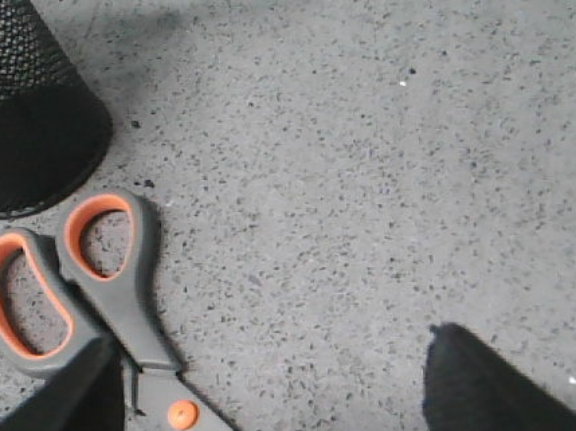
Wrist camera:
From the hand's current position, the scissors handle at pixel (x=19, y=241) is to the left.
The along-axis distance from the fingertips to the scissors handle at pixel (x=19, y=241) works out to 16 centimetres.
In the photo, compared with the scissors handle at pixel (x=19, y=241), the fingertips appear lower.
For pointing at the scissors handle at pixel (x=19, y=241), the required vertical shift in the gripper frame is down.
